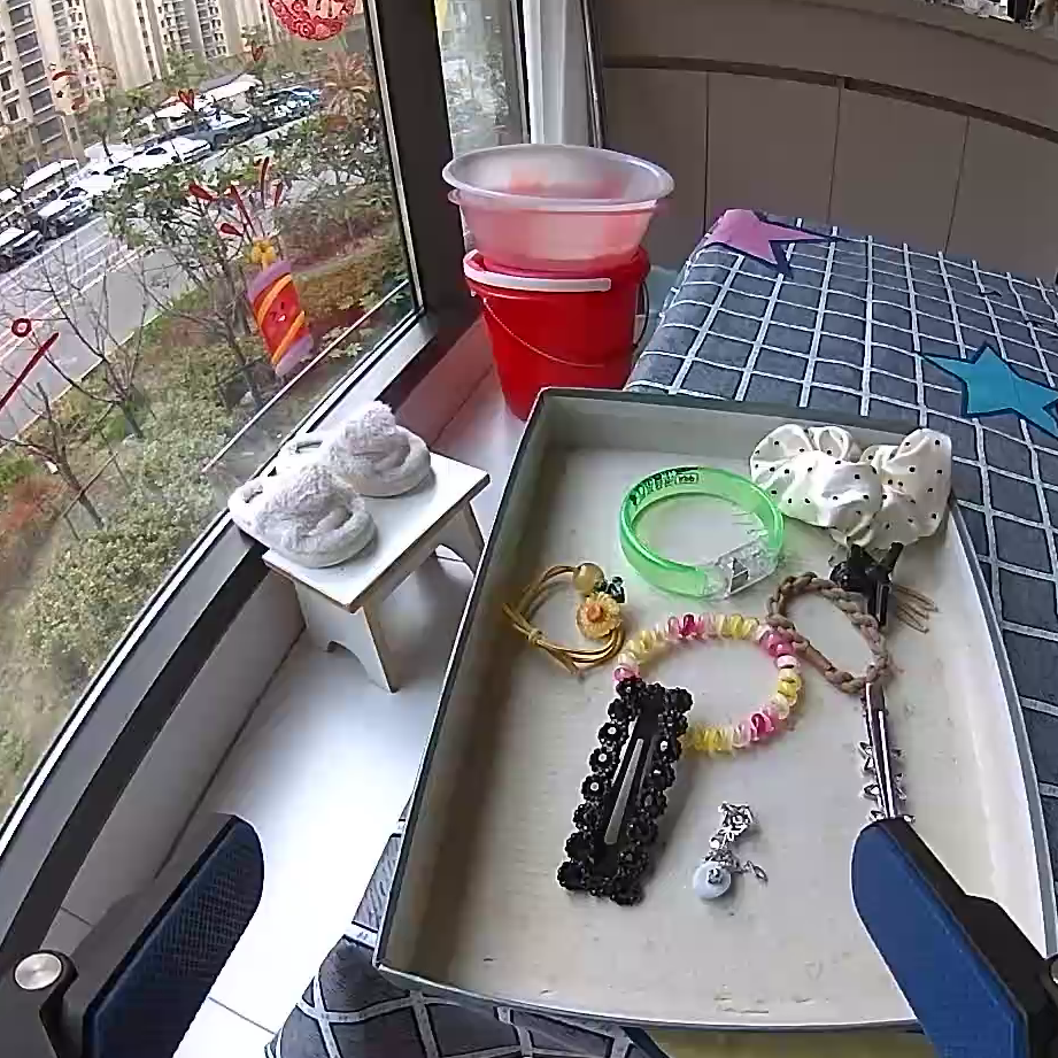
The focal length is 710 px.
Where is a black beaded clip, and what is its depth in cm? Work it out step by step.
Pixel: (647, 720)
Endpoints: (585, 779), (667, 801)
Apparent size = sqrt((667 - 585)^2 + (801 - 779)^2) = 85 px
Physical size ≈ 2.9 cm
Depth = focal length * physical size / apparent size = 710 * 2.9 / 85 = 24.2 cm
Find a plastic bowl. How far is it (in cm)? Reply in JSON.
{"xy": [545, 207], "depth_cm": 95.7}
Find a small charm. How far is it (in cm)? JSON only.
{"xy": [723, 865], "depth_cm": 22.1}
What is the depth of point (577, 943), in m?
0.213
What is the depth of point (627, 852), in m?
0.225
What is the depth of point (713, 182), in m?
1.374
